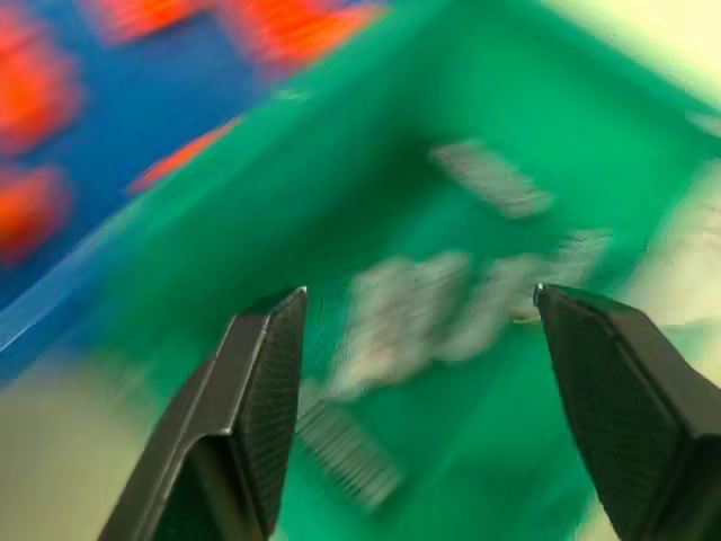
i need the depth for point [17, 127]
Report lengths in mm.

190 millimeters

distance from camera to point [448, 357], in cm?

17.3 centimeters

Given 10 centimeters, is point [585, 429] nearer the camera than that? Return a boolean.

true

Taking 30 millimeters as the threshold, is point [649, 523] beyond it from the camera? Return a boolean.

true

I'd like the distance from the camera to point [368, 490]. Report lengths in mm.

155 millimeters

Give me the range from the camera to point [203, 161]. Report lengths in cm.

11.5 centimeters

